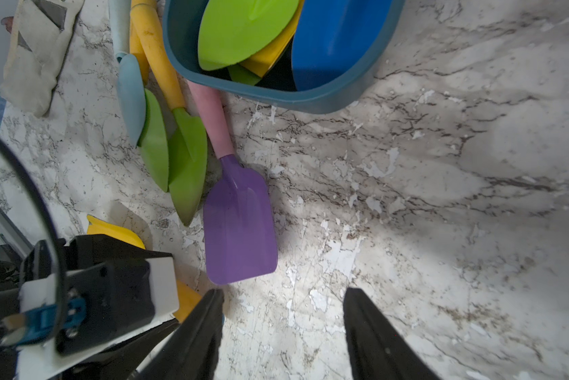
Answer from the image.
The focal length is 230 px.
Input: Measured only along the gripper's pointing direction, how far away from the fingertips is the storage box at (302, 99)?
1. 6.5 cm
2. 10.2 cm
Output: 1
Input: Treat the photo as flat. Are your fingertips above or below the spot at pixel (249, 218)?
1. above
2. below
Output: 2
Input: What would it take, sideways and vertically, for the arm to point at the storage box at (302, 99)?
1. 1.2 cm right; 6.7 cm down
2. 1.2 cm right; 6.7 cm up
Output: 2
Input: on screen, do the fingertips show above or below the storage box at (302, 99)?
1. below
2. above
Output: 1
